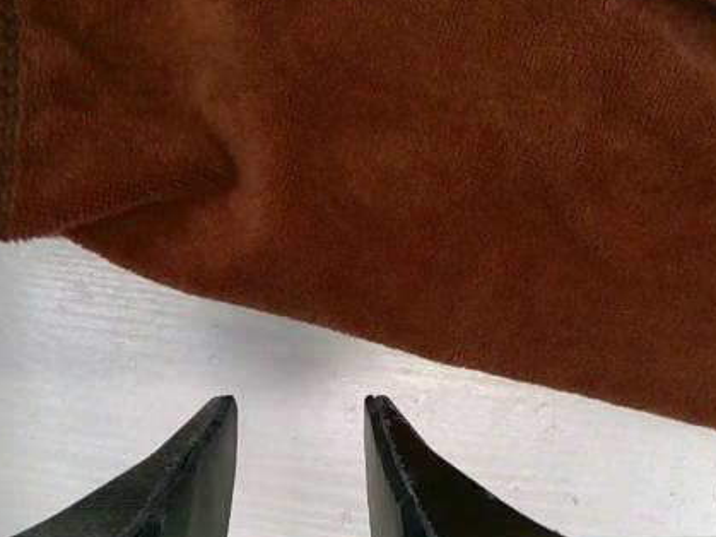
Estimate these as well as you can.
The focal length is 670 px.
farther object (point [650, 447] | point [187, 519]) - Point [650, 447].
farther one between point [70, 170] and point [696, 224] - Point [696, 224].
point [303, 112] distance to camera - 6.4 inches.
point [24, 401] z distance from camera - 7.0 inches.
